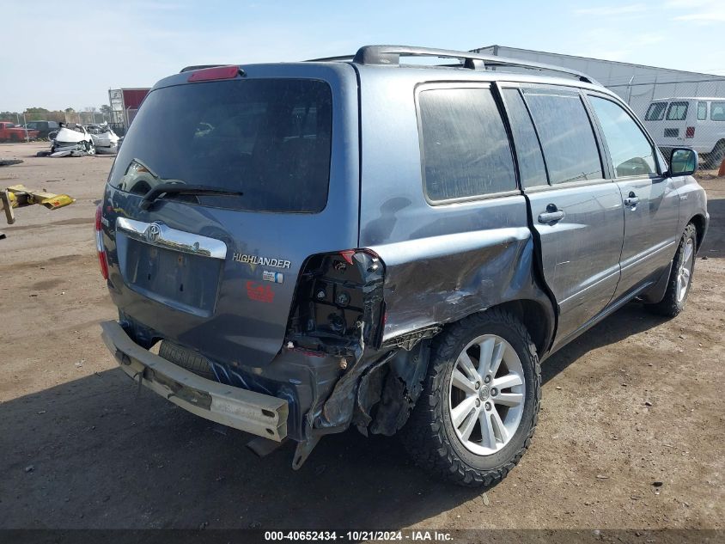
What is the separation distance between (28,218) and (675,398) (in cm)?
1017

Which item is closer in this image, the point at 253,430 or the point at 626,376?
the point at 253,430

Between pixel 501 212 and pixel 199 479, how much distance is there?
2045 millimetres

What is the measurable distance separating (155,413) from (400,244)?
2.19 metres

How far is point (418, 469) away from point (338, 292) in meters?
1.30

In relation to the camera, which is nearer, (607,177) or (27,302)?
(607,177)

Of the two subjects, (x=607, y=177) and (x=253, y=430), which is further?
(x=607, y=177)

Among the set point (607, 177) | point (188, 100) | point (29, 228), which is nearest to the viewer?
point (188, 100)

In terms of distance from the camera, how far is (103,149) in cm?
2999

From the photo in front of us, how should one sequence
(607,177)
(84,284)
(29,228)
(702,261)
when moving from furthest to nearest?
(29,228) → (702,261) → (84,284) → (607,177)

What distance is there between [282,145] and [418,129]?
61 centimetres

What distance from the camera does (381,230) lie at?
2289 millimetres

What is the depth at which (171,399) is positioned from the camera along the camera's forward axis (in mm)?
2651

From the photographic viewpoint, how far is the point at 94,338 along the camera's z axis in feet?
15.7

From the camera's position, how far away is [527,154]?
3.14 m

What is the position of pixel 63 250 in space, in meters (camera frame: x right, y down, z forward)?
(-3.99, -0.29, 7.77)

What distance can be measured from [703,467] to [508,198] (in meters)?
1.80

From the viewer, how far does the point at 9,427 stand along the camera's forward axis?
3480 mm

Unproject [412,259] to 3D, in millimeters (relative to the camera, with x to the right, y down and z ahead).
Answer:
(205, -53, 2367)

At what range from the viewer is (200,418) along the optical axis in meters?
3.57

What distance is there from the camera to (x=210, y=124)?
2670mm

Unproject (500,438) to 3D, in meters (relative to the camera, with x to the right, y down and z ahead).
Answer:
(0.71, 0.86, 2.98)

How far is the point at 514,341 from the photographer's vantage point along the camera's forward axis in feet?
9.89
